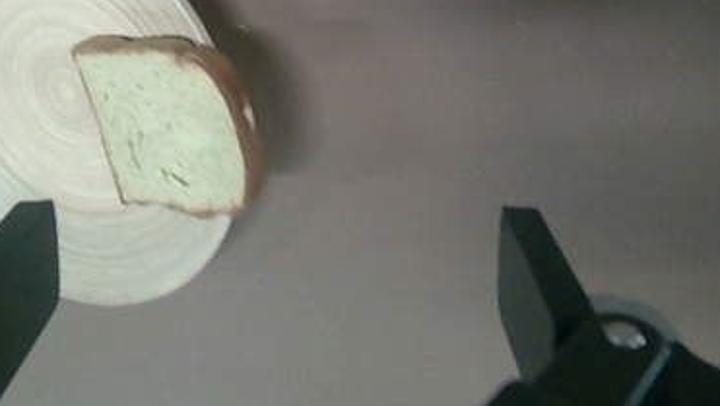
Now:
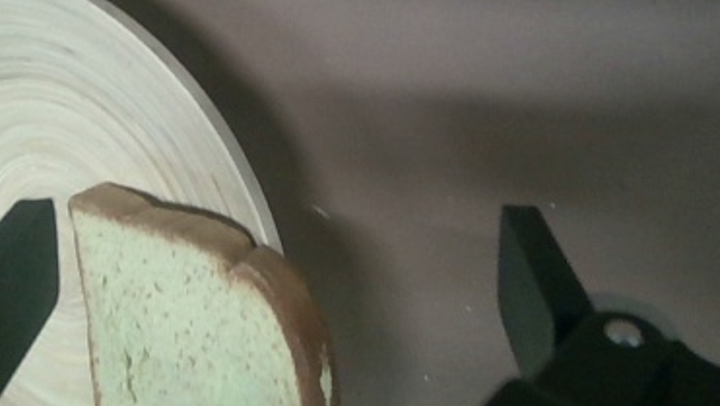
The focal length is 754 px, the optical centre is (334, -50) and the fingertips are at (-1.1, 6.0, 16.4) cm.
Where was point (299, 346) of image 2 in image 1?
[228, 93]
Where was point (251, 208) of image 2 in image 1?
[191, 26]
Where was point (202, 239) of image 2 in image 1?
[161, 47]
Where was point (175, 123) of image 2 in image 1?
out of view
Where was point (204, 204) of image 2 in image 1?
[162, 32]
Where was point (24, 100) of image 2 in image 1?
out of view
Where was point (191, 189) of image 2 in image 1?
[151, 24]
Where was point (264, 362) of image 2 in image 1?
[210, 108]
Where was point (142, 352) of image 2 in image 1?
[138, 134]
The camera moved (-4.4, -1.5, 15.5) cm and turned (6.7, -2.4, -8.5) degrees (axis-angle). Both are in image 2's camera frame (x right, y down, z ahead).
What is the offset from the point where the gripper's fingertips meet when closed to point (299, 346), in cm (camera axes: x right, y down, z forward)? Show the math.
Match in image 1: (228, 93)
Lens distortion: small
With the camera's turn undone = (228, 93) rotated by (-6.7, 2.4, 8.5) degrees = (230, 170)
Shift in y = 170 - 346 = -176 px
Pixels from centre = 170 - (-50) = 220 px
Depth = (focal length * move down - pixels from centre * move ahead) / shift = (754 * (-1.5) - 220 * 15.5) / (-176) = (-1131 - 3410) / (-176) = -4541 / (-176) = 25.8 cm
Right of the camera = (x - centre x) * depth / focal length = (299 - 334) * 25.8 / 754 = -1.2 cm
Down from the camera = (y - centre y) * depth / focal length = (346 - (-50)) * 25.8 / 754 = 13.6 cm
From the fingertips = (right, down, depth) - fingertips = (-1.2, 13.6, 25.8) - (-1.1, 6.0, 16.4) = (-0.1, 7.6, 9.4) cm
Would closing now pinch that exact spot? no
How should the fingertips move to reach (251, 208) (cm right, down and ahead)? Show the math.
Match in image 1: (191, 26)
Lens distortion: small
With the camera's turn undone = (191, 26) rotated by (-6.7, 2.4, 8.5) degrees = (205, 95)
Shift in y = 95 - 208 = -113 px
Pixels from centre = 95 - (-50) = 145 px
Depth = (focal length * move down - pixels from centre * move ahead) / shift = (754 * (-1.5) - 145 * 15.5) / (-113) = (-1131 - 2247.5) / (-113) = -3378.5 / (-113) = 29.9 cm
Right of the camera = (x - centre x) * depth / focal length = (251 - 334) * 29.9 / 754 = -3.3 cm
Down from the camera = (y - centre y) * depth / focal length = (208 - (-50)) * 29.9 / 754 = 10.2 cm
From the fingertips = (right, down, depth) - fingertips = (-3.3, 10.2, 29.9) - (-1.1, 6.0, 16.4) = (-2.2, 4.2, 13.5) cm
Would closing now pinch that exact spot? no
